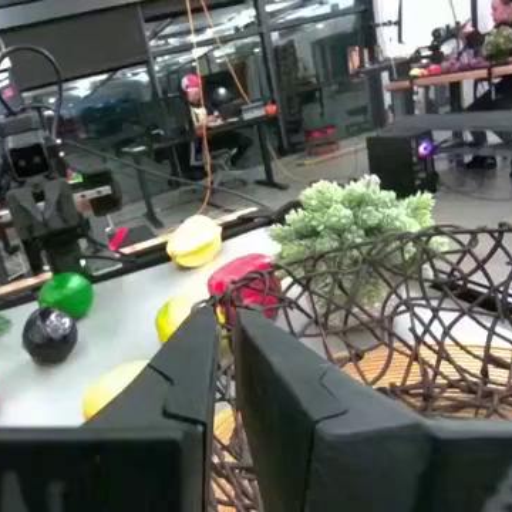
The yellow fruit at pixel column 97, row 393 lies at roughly 35.9 centimeters from the camera.
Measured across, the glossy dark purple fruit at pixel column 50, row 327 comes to 5.9 centimeters.
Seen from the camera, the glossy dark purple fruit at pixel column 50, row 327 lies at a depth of 51.7 centimeters.
